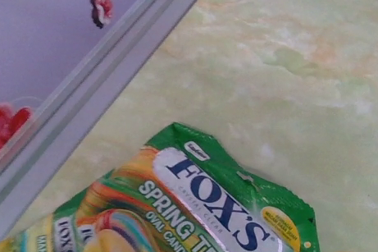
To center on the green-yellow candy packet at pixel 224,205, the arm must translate right.
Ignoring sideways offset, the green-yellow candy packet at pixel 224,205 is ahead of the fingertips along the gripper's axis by 8.8 cm.
